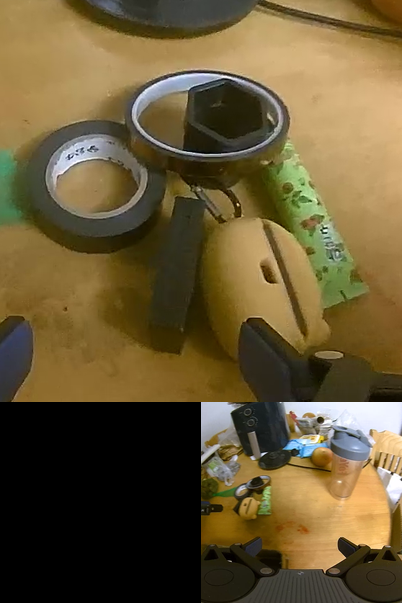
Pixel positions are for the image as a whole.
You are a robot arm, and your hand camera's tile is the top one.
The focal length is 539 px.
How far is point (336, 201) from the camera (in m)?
0.278
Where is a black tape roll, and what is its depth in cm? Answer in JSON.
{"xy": [94, 194], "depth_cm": 26.5}
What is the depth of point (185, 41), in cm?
33.4
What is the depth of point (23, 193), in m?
0.267
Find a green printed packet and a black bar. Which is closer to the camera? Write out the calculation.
Green printed packet: pixel (314, 223), depth ~ 24.9 cm
Black bar: pixel (177, 274), depth ~ 22.3 cm
Compare the depths: 22.3 < 24.9
Closer to the camera: black bar
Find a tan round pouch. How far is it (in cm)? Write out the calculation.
Location: (260, 292)
Endpoints: (202, 299), (315, 275)
Size in pixels = sqrt((315 - 202)**2 + (299 - 275)**2) = 116 px
Real size ~ 4.9 cm
Distance = focal length * real size / size in pixels = 539 * 4.9 / 116 = 22.8 cm
